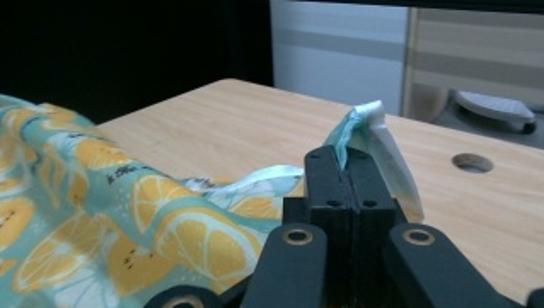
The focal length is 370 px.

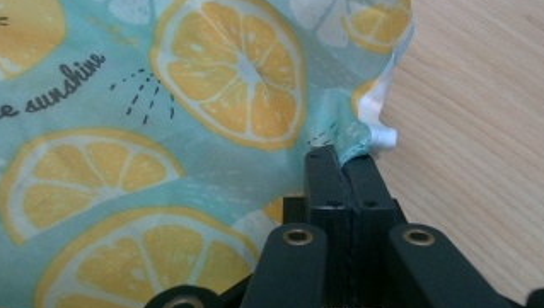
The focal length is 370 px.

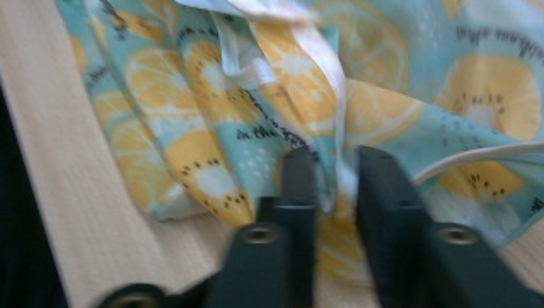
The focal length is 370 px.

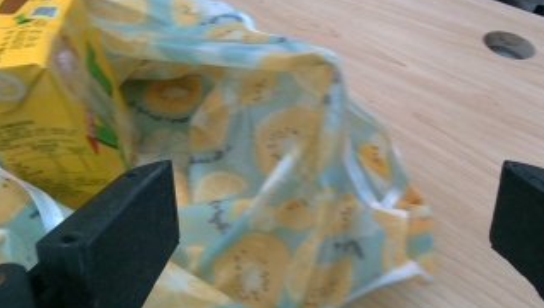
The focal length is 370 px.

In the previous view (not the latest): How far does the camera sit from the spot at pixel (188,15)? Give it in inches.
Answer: 6.5 inches
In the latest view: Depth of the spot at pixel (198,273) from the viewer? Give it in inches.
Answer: 7.1 inches
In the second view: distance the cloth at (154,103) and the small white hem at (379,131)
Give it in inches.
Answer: 3.3 inches
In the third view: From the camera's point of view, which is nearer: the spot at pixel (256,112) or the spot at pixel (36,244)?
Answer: the spot at pixel (256,112)
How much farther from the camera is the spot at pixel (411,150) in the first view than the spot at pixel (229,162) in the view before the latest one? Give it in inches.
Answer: 14.3 inches
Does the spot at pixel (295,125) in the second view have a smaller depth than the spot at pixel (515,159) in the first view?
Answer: yes
